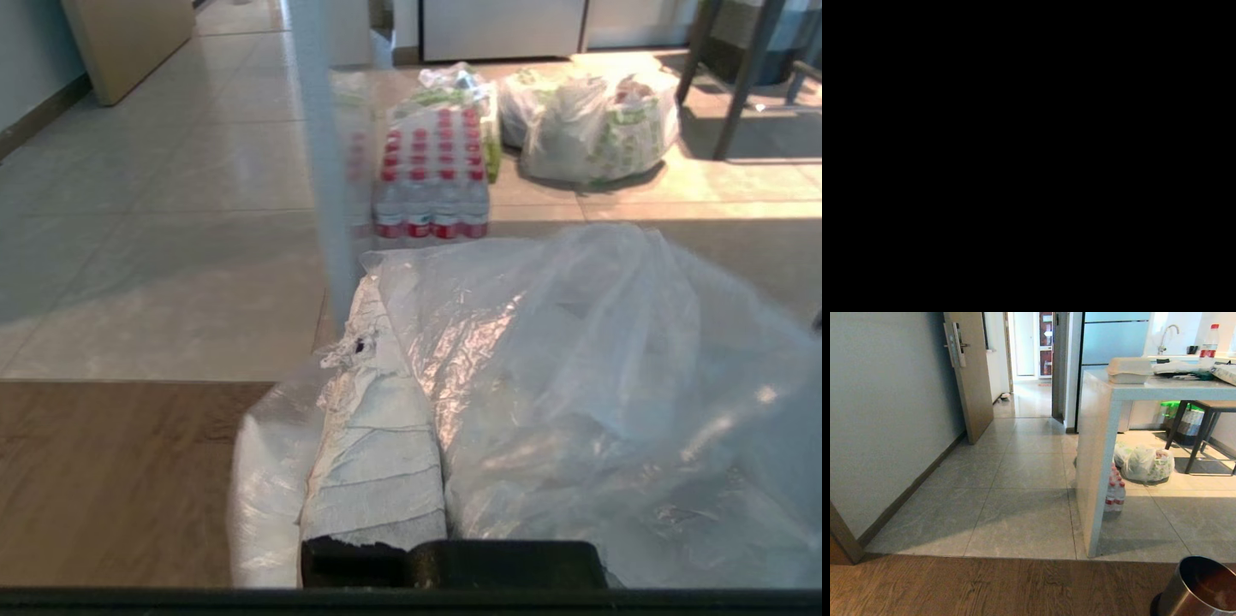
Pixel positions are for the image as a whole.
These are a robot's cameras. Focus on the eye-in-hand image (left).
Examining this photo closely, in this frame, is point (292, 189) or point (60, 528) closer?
point (60, 528)

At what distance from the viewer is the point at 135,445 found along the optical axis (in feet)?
2.95

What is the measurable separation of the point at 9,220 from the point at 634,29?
2.54 m

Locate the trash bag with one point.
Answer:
(591, 384)

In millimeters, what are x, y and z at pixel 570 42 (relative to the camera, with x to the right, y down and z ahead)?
(669, -1127, 2381)

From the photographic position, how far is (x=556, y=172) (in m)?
1.57

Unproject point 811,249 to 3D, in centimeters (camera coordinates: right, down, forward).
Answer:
(92.3, -13.6, 133.7)

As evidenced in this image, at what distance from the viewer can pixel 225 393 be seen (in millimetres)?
986

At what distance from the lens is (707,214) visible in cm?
145.4

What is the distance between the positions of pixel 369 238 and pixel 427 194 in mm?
185

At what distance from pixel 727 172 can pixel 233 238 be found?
4.591ft

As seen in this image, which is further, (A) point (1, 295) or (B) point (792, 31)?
(B) point (792, 31)

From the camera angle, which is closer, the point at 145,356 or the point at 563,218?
the point at 145,356

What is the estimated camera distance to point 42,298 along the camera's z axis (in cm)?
120.7

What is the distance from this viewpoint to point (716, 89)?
2.16 meters

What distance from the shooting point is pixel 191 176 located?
5.434 feet

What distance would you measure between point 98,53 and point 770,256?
2.30 m

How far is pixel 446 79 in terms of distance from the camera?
1873 mm
